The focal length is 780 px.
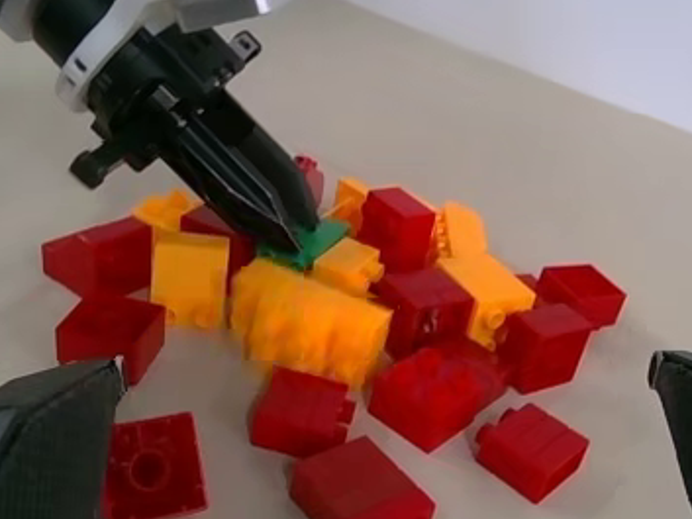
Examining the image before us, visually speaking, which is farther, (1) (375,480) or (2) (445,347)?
(2) (445,347)

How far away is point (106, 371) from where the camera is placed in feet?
0.31

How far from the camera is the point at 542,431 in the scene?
0.28 m

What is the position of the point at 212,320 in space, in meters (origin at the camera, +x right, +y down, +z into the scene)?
(-0.057, 0.026, 0.329)

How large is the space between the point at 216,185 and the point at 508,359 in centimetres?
14.4

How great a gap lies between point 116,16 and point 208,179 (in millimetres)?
69

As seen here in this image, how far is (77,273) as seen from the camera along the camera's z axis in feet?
1.09

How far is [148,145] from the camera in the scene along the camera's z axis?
1.049ft

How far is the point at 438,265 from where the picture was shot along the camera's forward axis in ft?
1.17

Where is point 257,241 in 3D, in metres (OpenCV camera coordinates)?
(-0.038, -0.007, 0.338)

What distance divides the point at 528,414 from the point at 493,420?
2.1 centimetres

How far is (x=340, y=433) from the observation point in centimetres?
27.2

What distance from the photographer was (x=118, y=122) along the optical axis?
1.036 feet

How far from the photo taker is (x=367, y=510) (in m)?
0.24

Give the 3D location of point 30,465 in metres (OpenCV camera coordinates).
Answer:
(-0.030, 0.019, 0.071)

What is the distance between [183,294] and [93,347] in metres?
0.06

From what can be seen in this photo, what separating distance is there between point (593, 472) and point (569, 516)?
2.8 cm

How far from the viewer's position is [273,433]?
270mm

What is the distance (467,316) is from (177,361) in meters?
0.12

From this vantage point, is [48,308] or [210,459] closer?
[210,459]
